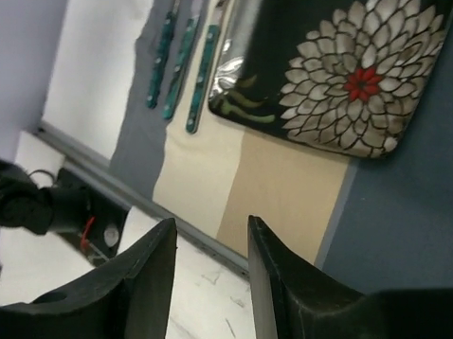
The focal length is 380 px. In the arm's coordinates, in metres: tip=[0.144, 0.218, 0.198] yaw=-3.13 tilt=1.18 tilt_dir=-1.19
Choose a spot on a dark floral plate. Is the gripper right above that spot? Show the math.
Dark floral plate: at (335, 37)
Where the gripper would land: (372, 231)
Gap right in the image: about -0.013 m
Gap up in the image: about 0.156 m
Image right, in the arm's axes = (cos(yaw), sin(yaw)) = (cos(-3.13), sin(-3.13)) = (-1.000, -0.012)
Image up, in the arm's axes = (-sin(yaw), cos(yaw)) = (0.012, -1.000)
Move = gap right * image right + gap up * image up = -0.013 * (-1.000, -0.012) + 0.156 * (0.012, -1.000) = (0.015, -0.156) m
New position = tip + move = (0.144, 0.218) + (0.015, -0.156) = (0.159, 0.062) m
Distance to move = sqrt(0.015^2 + (-0.156)^2) = 0.157 m
Lined up (within 0.02 m)? 0.157 >= 0.02, so no
